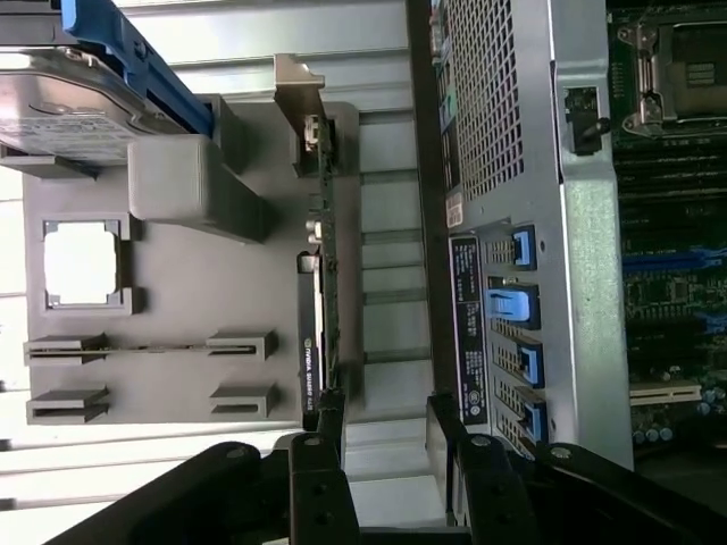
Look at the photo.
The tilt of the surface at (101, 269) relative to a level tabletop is 0 degrees.
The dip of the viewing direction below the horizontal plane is 87 degrees.
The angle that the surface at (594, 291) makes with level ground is 5 degrees.
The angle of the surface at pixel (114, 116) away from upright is 0 degrees.
